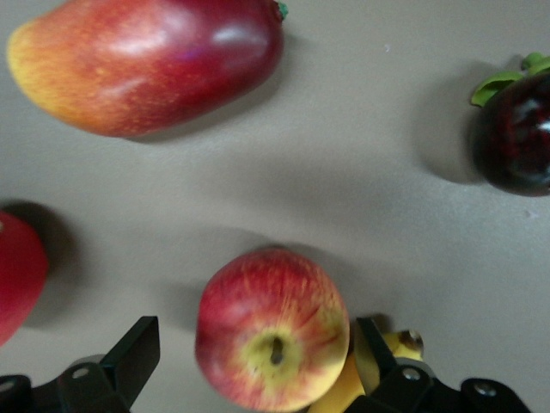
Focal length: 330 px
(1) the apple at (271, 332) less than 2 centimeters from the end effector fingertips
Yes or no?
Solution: No.
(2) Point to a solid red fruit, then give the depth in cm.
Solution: (17, 275), 15.6 centimeters
